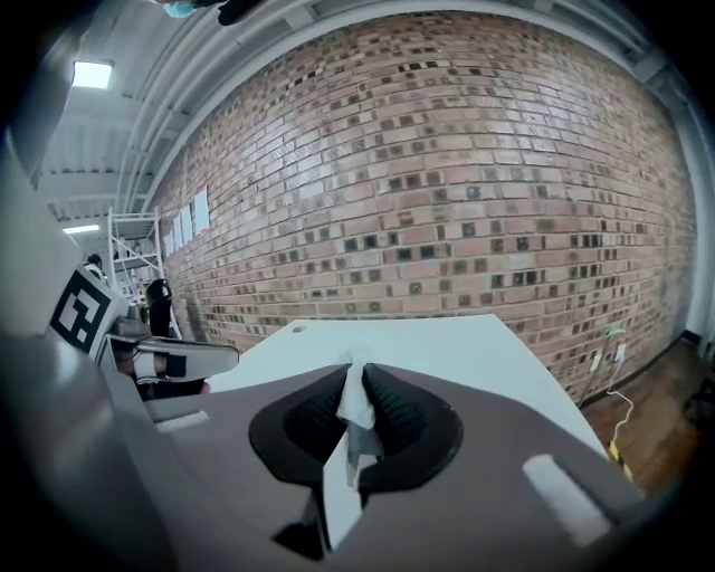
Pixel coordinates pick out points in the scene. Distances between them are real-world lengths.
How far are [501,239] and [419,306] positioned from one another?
1.185 feet

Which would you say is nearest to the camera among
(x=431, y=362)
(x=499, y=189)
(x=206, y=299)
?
(x=431, y=362)

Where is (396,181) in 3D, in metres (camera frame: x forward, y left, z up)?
(0.512, -0.124, 0.341)

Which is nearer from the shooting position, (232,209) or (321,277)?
(321,277)

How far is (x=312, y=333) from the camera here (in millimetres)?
579

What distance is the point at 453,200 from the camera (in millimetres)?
472

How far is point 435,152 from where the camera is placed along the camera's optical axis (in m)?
0.45

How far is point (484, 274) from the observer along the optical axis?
48.7 cm

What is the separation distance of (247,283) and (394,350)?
82.4 centimetres

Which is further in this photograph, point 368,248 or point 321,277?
point 321,277

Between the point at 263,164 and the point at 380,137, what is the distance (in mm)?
563

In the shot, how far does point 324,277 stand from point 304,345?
0.28 metres

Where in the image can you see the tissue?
(355, 406)

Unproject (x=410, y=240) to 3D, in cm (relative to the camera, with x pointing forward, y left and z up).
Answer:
(54.1, -17.1, 14.0)

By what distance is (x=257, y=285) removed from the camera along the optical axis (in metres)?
0.79

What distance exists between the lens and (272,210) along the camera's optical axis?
2.231ft

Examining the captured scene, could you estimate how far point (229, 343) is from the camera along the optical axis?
101.7 centimetres

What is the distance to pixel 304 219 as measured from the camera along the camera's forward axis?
2.101ft
